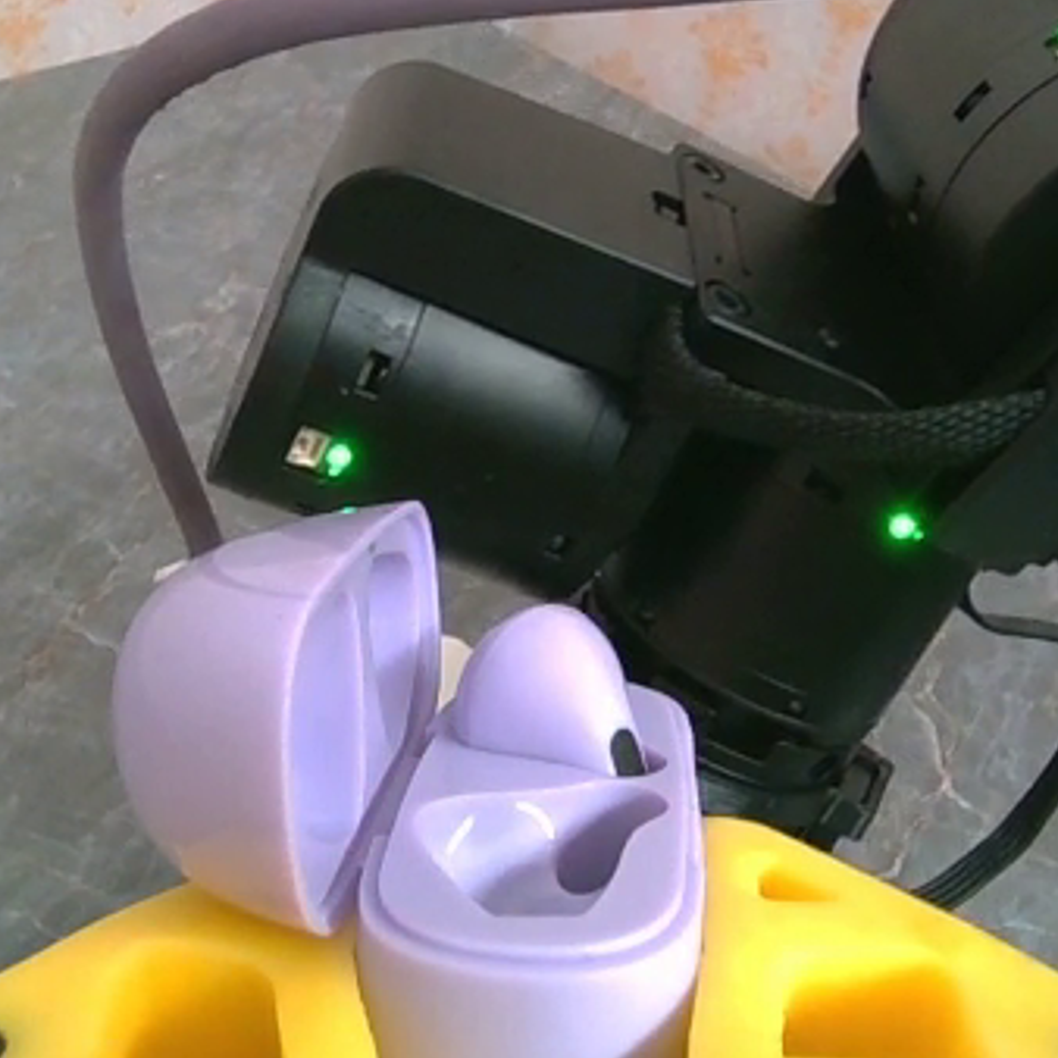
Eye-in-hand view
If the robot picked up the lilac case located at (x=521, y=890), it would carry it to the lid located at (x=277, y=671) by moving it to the left in the frame.
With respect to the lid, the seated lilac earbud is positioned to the right in the frame.
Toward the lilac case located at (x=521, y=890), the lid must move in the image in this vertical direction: down.
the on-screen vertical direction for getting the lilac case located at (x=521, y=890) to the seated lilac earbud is up
